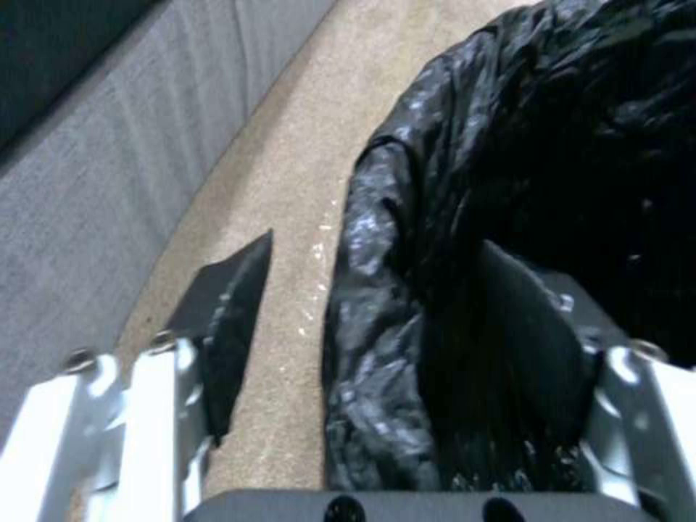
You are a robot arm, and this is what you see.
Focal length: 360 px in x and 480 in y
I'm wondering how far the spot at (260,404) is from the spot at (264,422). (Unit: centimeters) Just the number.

1.5

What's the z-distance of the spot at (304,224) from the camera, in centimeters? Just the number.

47.1

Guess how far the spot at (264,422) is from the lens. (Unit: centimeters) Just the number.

36.1

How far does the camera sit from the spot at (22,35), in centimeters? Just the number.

21.8

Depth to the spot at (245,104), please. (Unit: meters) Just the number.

0.518

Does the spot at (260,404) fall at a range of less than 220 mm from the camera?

No

